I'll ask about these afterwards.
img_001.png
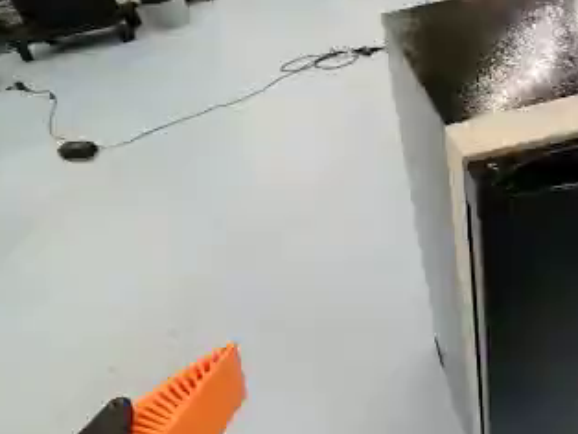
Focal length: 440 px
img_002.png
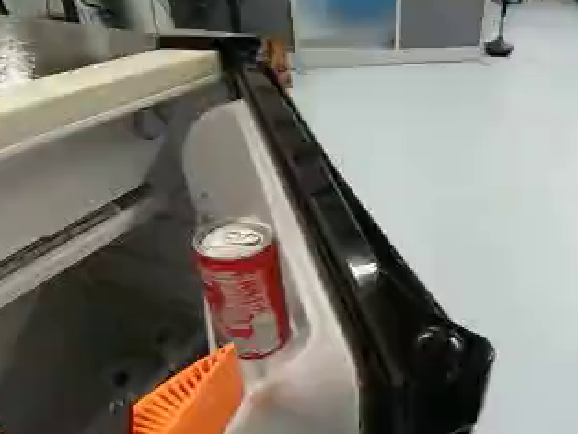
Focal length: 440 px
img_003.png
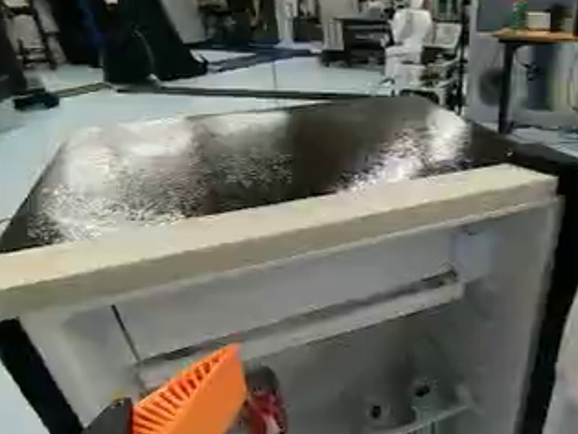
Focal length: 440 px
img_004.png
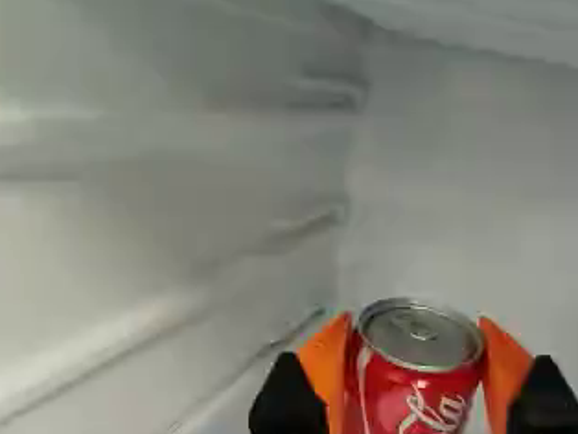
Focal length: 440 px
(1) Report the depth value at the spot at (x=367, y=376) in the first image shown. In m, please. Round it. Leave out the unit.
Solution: 1.1
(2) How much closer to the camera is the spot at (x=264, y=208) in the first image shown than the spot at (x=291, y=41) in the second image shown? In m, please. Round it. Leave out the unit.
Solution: 1.9
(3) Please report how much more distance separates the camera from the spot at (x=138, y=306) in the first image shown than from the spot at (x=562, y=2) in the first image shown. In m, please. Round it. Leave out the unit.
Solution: 1.1
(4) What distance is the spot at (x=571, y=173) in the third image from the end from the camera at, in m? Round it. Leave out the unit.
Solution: 2.0
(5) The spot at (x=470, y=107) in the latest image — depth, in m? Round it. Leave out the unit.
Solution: 0.3
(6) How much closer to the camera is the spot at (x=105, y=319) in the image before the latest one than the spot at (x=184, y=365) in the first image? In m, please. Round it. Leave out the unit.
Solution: 0.9
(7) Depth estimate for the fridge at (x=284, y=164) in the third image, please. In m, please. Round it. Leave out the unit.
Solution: 0.4
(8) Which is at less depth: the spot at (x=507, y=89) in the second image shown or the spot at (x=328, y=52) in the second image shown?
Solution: spot at (x=507, y=89) in the second image shown
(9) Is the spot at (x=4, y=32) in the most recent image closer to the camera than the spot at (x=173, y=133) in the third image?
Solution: Yes
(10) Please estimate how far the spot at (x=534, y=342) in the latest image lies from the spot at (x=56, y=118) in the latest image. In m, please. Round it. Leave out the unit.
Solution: 0.3
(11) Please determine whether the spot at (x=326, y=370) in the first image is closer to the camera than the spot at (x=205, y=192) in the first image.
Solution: Yes
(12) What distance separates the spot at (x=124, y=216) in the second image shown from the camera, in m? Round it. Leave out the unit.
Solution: 0.6
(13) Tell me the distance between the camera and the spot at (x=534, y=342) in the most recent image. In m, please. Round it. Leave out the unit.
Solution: 0.3
